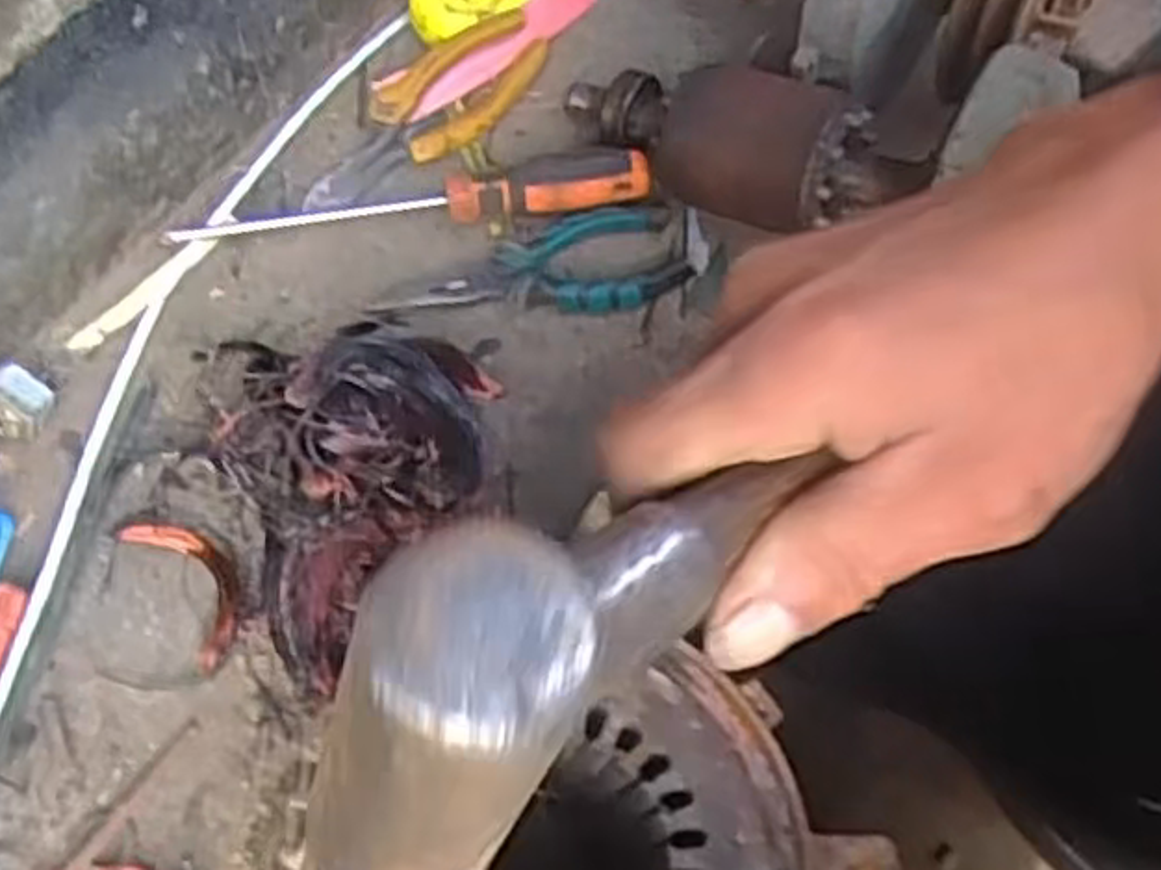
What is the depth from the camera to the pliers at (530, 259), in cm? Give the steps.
Edges: (362, 311), (686, 251)
Physical size across the line of sight ≈ 16.7 cm
Apparent size = √((686 - 362)² + (311 - 251)²) = 330 px
Focal length ≈ 1230 px
Distance = focal length × physical size / apparent size = 1230 × 16.7 / 330 = 62.2 cm
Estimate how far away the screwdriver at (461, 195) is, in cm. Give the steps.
Edges: (169, 241), (650, 162)
Physical size across the line of sight ≈ 25.1 cm
Apparent size = √((650 - 169)² + (241 - 162)²) = 487 px
Distance = focal length × physical size / apparent size = 1230 × 25.1 / 487 = 63.4 cm
